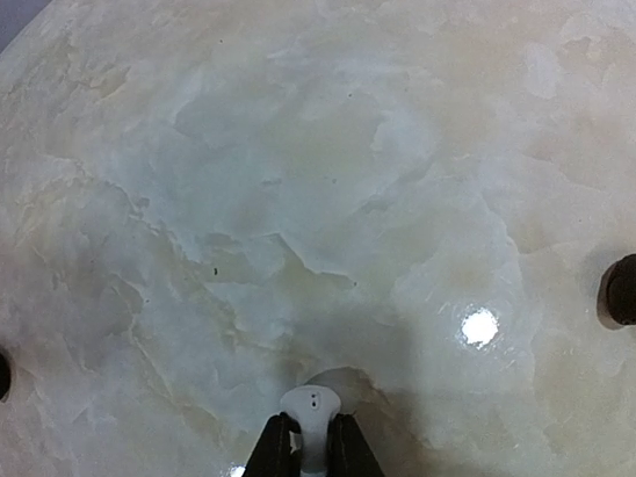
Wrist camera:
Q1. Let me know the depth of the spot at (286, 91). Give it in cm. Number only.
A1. 13.7

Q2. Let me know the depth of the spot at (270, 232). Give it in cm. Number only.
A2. 12.2

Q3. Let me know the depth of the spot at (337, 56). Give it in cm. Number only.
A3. 13.6

